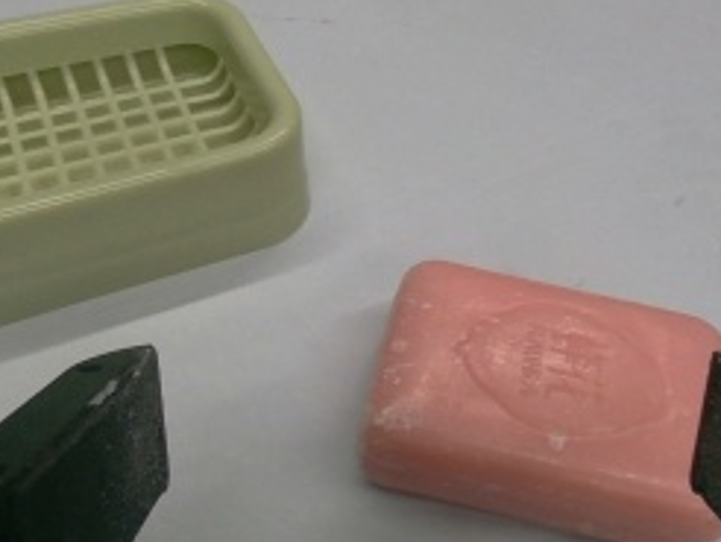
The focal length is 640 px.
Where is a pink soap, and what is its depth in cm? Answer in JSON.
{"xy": [537, 396], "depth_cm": 13.2}
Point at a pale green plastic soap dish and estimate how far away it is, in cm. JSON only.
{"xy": [45, 159], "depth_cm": 18.1}
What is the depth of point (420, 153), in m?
0.214
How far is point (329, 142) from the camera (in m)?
0.215
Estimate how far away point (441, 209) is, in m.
0.200
